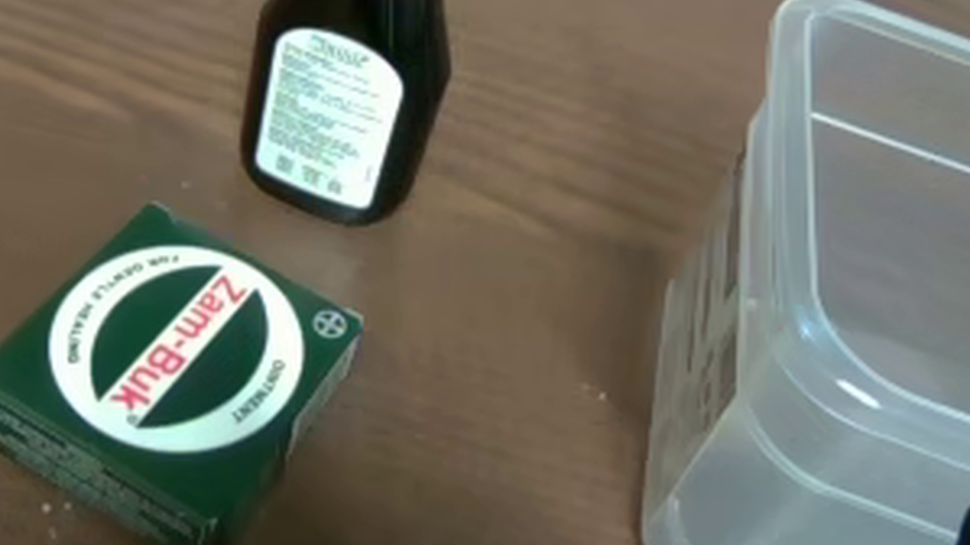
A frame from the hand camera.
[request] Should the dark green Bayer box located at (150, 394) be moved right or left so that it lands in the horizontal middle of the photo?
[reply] right
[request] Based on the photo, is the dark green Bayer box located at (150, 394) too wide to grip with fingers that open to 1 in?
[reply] yes
